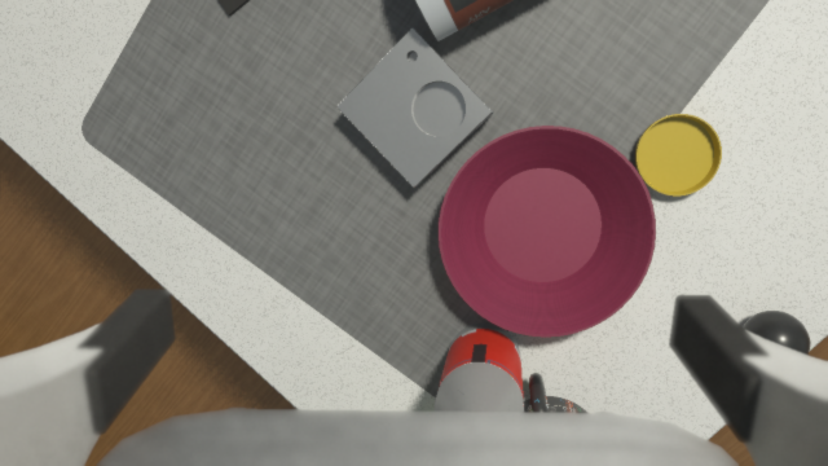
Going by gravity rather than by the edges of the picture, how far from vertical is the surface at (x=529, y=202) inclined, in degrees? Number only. 90
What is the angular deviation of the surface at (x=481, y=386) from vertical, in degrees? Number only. 27
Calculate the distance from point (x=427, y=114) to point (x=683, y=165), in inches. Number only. 7
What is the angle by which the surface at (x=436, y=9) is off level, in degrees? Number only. 38
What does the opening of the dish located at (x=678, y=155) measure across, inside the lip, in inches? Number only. 2
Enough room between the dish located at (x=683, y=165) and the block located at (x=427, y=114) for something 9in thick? No.
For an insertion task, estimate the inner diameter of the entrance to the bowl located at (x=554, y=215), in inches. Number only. 6
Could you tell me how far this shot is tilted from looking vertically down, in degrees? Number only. 12
